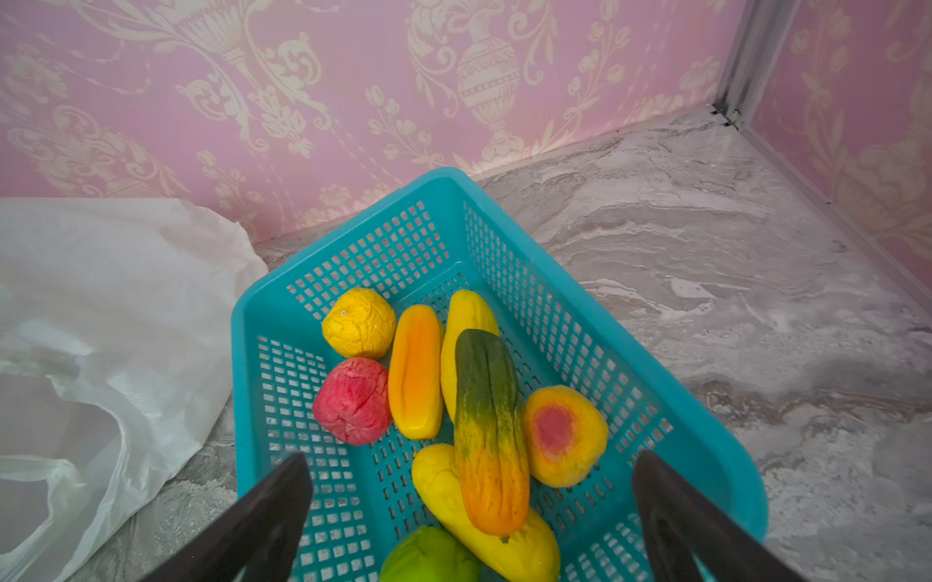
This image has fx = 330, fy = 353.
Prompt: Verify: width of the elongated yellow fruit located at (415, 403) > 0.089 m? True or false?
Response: false

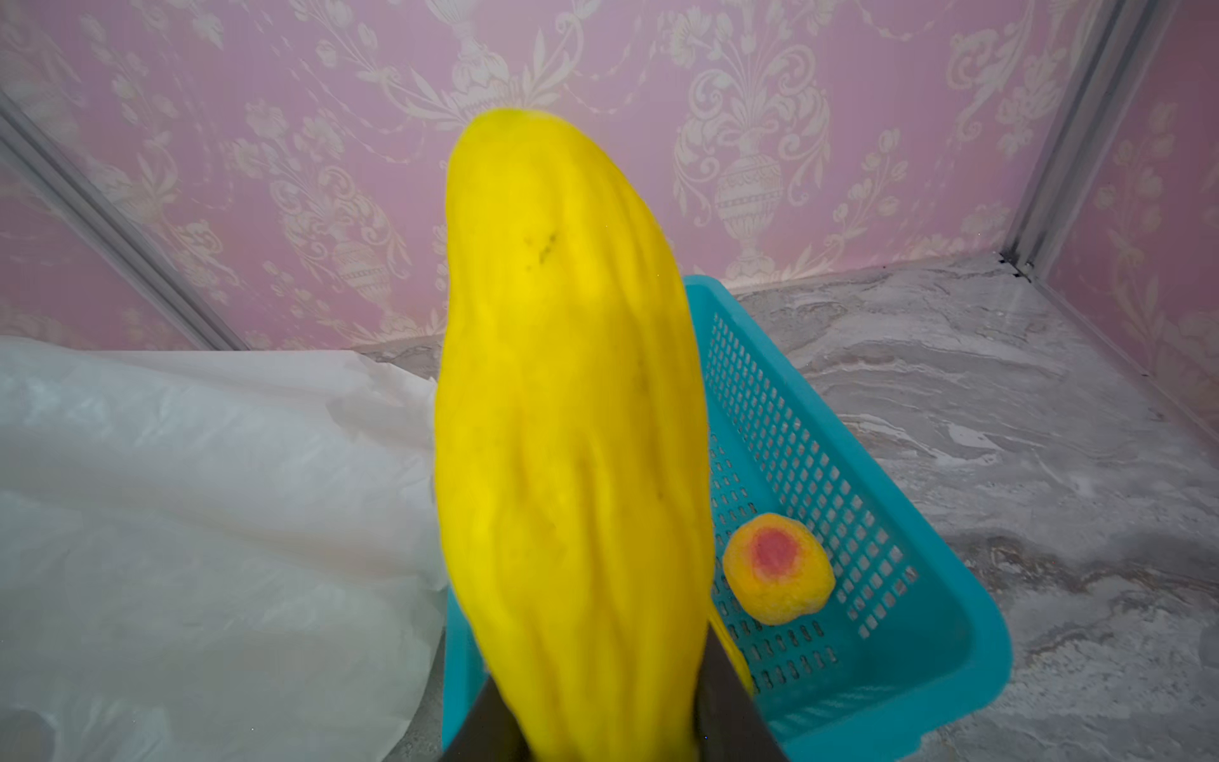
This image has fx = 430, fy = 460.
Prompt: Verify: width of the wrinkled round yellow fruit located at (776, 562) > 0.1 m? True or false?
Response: false

